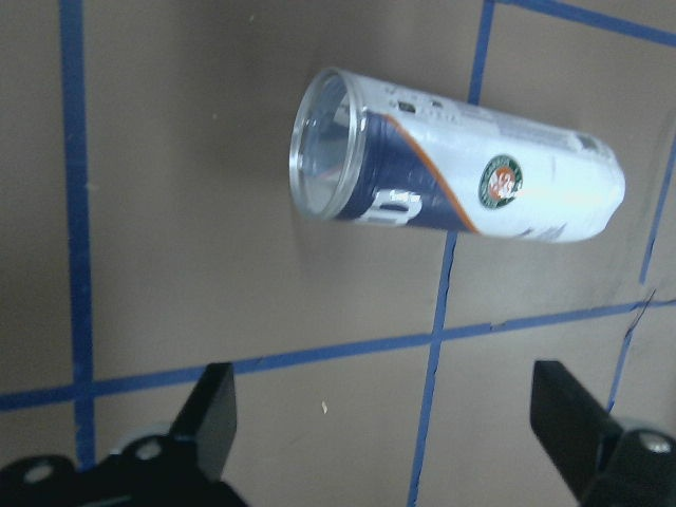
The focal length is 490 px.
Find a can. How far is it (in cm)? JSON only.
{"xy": [386, 153], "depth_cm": 23.7}
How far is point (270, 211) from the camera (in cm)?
29.5
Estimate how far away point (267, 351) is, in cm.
31.2
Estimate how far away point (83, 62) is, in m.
0.238
